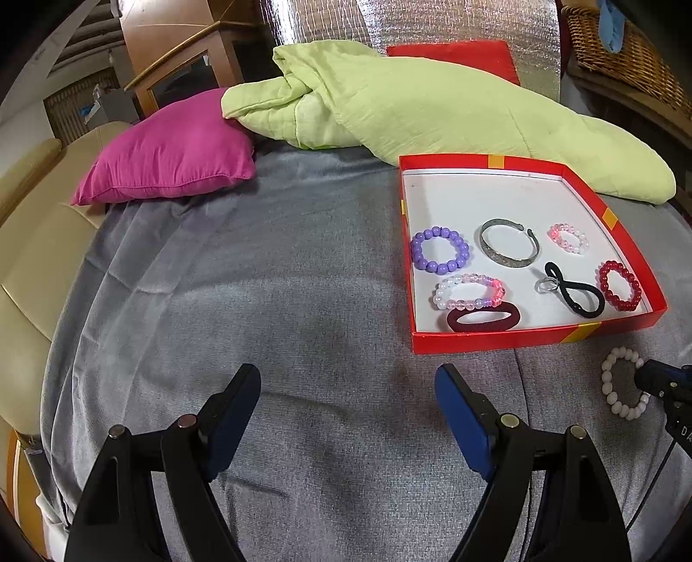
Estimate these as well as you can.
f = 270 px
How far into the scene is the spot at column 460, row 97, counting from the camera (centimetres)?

24.7 cm

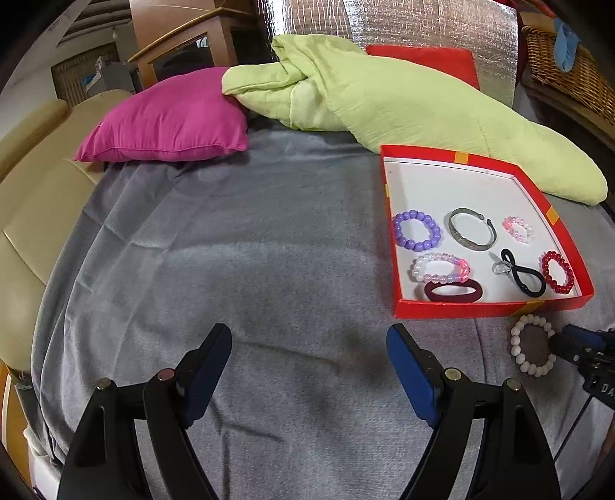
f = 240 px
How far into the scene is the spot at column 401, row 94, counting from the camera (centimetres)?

25.8 cm

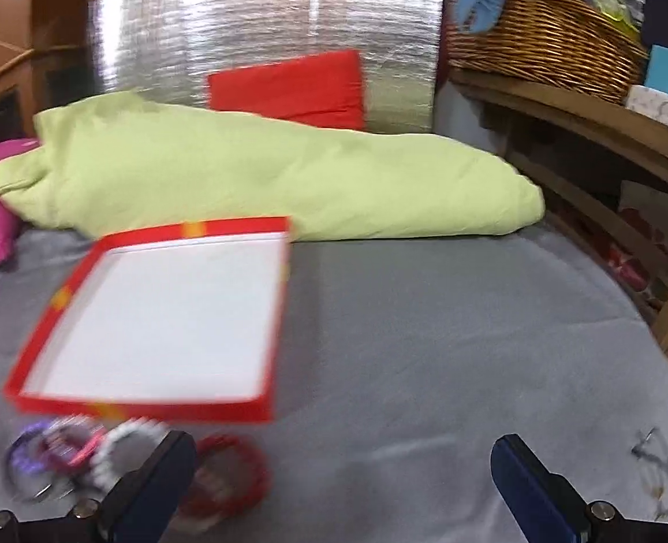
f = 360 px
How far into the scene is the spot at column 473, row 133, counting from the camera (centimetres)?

97.7 cm

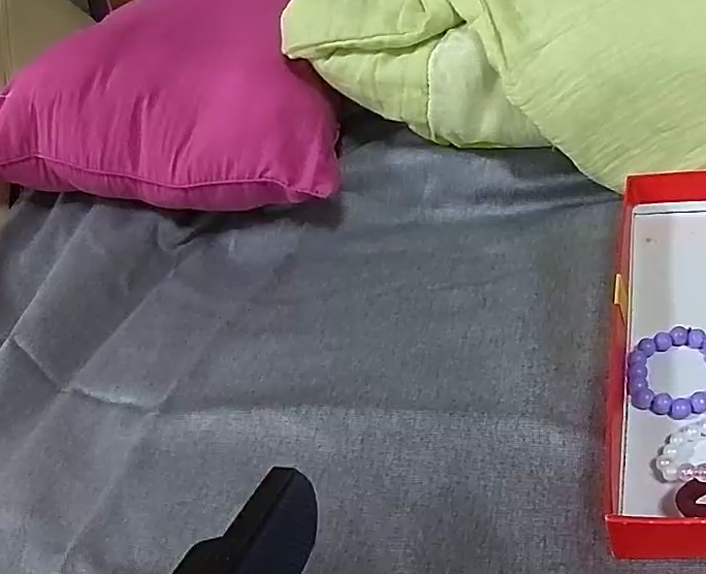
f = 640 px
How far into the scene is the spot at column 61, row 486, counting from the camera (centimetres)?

35.9 cm

